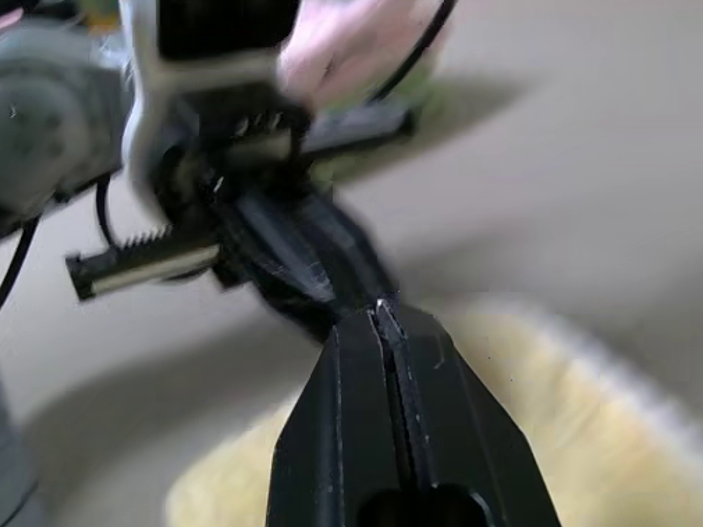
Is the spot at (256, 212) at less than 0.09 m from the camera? No.
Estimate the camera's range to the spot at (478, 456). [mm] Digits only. 61
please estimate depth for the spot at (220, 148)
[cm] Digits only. 15
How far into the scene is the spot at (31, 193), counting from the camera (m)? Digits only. 0.22
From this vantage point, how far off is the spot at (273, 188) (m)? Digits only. 0.16
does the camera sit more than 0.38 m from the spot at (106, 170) No.
